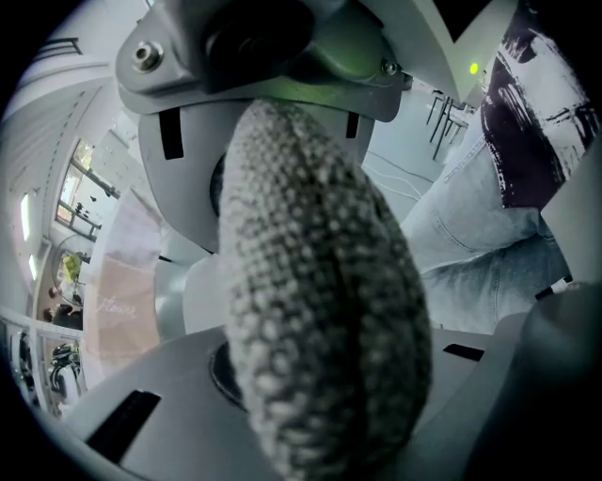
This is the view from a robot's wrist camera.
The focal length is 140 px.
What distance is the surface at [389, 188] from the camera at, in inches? 38.1 in
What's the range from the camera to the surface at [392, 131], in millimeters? 1248 mm
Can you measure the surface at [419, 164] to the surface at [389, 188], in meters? 0.484 m
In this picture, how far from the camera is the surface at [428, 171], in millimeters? 962 mm
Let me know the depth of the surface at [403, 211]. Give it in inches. 34.6 in
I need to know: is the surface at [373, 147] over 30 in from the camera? yes
